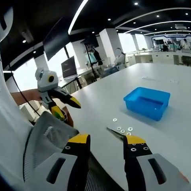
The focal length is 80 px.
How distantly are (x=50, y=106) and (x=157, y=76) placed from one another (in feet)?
2.261

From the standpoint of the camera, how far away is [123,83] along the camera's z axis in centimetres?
60.1

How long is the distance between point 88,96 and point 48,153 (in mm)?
474

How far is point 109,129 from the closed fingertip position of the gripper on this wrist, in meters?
0.169

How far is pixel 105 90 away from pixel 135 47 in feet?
18.132

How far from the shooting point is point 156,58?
75.71 inches

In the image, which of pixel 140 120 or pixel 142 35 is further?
pixel 142 35

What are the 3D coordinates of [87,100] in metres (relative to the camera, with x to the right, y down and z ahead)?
(-0.052, 0.033, 0.558)

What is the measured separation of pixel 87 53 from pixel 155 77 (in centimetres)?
177.4

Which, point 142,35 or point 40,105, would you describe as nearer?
point 40,105

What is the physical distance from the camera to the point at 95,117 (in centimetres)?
36.7

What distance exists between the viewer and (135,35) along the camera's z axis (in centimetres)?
417.1

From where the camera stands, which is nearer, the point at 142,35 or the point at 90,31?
the point at 90,31

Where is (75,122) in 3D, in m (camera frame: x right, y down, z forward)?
(-0.098, 0.130, 0.385)

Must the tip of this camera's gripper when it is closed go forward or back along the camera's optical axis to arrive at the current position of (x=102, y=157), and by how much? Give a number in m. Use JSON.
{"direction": "forward", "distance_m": 0.068}

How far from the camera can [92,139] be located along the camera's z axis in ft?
0.867

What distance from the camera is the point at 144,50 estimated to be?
13.352 ft

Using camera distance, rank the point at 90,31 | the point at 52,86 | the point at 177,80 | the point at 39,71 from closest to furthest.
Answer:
the point at 39,71, the point at 52,86, the point at 177,80, the point at 90,31

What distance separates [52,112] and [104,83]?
57.5 centimetres

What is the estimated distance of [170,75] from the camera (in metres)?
0.450

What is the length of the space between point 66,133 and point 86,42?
2091mm

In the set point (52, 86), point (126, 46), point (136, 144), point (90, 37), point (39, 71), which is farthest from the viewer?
point (126, 46)

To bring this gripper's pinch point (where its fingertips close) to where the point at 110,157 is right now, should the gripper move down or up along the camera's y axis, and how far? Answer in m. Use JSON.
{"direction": "down", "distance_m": 0.104}

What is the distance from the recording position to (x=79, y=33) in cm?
346.5

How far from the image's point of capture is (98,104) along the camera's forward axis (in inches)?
18.34

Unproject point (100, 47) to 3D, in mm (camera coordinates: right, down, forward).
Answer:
(190, -2598, 4043)

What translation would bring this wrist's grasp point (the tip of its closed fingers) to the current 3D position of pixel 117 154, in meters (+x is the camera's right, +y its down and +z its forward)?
(0.034, 0.096, 0.059)
